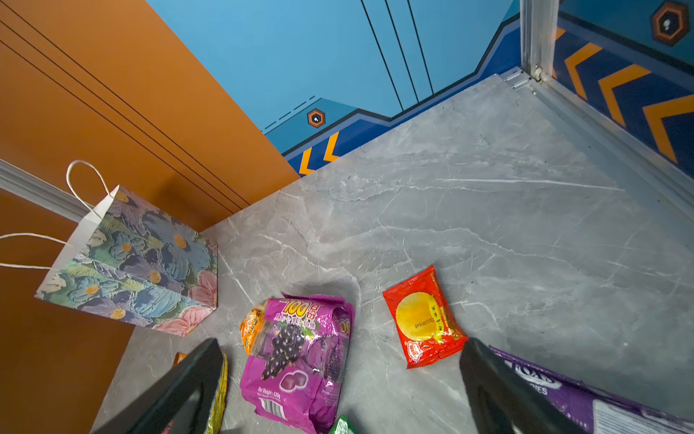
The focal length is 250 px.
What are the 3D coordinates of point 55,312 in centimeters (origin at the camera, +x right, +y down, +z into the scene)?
(-75.8, 23.0, 61.9)

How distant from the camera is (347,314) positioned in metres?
0.386

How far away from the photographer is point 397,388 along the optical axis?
1.044 ft

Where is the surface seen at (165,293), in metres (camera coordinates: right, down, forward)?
(-0.377, 0.148, 0.501)

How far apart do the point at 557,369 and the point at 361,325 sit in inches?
9.08

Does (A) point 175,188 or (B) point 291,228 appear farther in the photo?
(A) point 175,188

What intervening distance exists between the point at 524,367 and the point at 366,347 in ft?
0.626

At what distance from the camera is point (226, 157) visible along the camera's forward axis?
651 mm

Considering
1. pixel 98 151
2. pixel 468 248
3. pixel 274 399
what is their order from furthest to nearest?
pixel 98 151, pixel 468 248, pixel 274 399

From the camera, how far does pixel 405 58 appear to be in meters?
0.511

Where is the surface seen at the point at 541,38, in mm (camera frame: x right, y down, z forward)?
(366, -314, 465)

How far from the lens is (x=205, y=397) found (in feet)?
0.281

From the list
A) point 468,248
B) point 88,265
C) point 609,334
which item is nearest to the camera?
point 609,334

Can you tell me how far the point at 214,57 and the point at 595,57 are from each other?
66.5 cm

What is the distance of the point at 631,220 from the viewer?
0.954 ft

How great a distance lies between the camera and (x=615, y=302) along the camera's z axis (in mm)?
263

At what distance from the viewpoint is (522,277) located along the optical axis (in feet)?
1.030

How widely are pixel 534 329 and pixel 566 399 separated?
74 mm

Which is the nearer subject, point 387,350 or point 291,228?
point 387,350

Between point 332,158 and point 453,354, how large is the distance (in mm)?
514

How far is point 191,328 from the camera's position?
0.587 metres

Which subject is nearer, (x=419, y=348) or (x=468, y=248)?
(x=419, y=348)

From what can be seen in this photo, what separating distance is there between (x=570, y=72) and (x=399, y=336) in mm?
534
